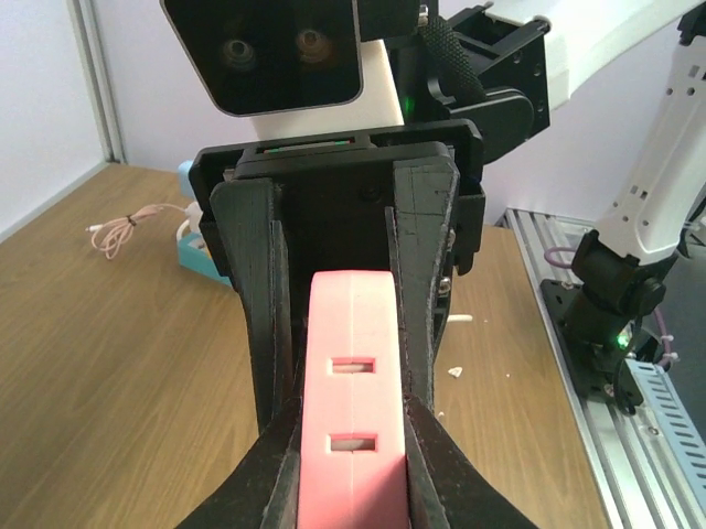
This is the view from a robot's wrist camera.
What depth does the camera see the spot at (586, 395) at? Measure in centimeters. 46.4 centimeters.
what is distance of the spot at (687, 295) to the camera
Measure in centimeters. 63.4 centimeters.
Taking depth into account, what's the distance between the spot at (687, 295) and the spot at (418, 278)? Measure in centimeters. 71.2 centimeters.
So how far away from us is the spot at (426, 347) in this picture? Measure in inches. 4.1 inches.
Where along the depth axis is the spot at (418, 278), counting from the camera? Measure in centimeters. 11.1 centimeters.
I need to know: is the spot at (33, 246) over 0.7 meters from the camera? Nope.
